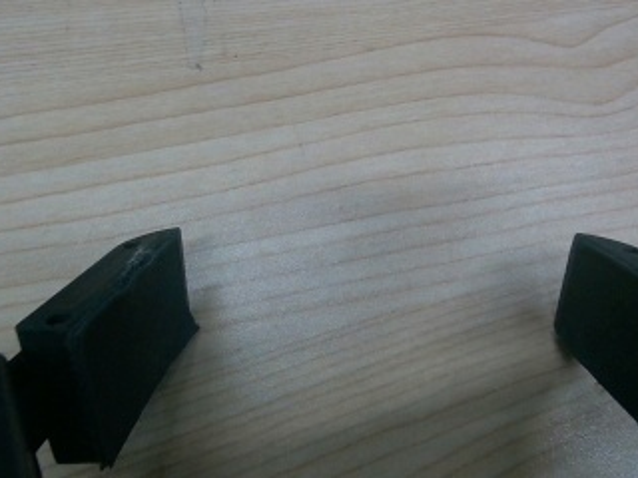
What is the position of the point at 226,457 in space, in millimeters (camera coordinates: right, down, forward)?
(-19, 45, 89)

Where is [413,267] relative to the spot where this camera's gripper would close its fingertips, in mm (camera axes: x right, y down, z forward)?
(10, 0, -7)

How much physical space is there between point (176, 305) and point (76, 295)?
20 mm

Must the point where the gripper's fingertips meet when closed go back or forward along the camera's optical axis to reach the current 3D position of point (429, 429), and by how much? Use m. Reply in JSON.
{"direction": "back", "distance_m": 0.023}

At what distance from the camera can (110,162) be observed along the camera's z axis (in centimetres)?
12.2

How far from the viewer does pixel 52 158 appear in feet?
0.40

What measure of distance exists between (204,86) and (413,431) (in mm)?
111

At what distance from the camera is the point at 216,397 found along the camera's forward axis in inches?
3.72

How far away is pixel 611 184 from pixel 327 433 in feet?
0.32

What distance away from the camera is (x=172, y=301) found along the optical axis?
8.2cm

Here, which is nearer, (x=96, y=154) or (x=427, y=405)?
(x=427, y=405)

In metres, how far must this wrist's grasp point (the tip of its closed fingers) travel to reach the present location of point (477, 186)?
0.04

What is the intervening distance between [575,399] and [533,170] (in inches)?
2.35

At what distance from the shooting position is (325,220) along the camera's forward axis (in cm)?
11.2

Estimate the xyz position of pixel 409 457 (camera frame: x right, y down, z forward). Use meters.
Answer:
(0.019, 0.045, 0.088)

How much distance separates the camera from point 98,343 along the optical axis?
0.06m

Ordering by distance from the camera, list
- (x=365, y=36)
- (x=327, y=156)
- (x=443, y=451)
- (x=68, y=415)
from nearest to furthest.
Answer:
(x=68, y=415), (x=443, y=451), (x=327, y=156), (x=365, y=36)

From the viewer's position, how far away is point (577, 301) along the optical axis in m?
0.08

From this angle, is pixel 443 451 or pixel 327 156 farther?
pixel 327 156

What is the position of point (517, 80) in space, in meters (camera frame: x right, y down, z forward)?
(0.061, -0.049, 0.131)

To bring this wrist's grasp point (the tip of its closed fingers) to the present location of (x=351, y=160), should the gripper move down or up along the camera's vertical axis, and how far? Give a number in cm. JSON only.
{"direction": "up", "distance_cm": 2.9}

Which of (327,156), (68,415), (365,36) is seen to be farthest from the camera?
(365,36)

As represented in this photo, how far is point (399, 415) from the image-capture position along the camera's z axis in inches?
3.61

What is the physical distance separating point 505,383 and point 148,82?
129mm

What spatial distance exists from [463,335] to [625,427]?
37 mm

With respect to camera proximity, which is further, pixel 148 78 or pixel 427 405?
pixel 148 78

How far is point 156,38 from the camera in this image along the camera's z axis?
5.59 inches
